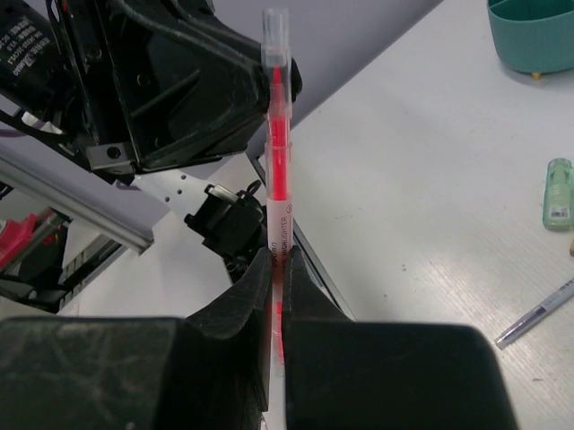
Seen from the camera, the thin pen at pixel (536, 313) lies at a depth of 32 centimeters.
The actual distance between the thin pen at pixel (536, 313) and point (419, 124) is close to 31 centimeters.
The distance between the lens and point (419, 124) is 53 centimeters.
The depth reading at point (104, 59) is 16 centimeters.
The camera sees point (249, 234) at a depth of 45 centimeters.
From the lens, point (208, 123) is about 14 centimeters away.
